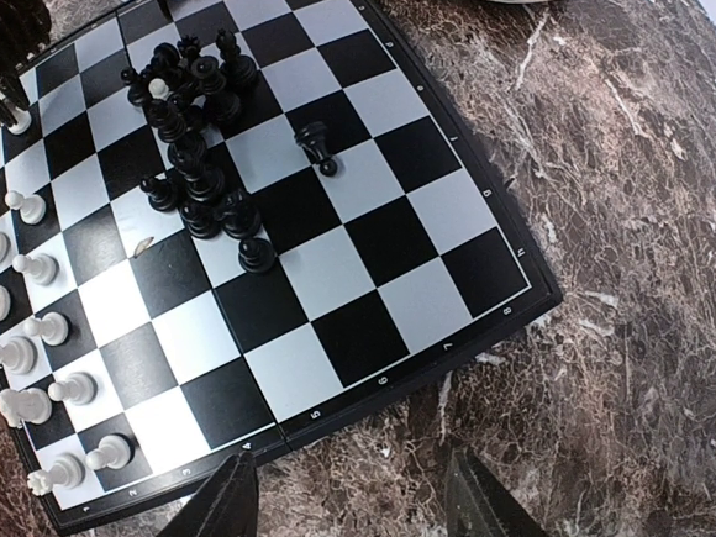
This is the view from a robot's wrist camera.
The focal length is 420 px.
Query: Please tell me the depth of pixel x=474, y=340 as seen from the camera.
Result: Approx. 17.8 centimeters
Query: If you measured straight from pixel x=103, y=440 to pixel x=384, y=216 with a ruler, what would you get?
Result: Approx. 16.3 centimeters
Query: Could you estimate how far pixel x=203, y=84 is from the camera?
Result: Approx. 16.3 centimeters
Query: Pixel x=384, y=216 is less than 8 centimeters from camera, true? Reply YES or NO.
Result: NO
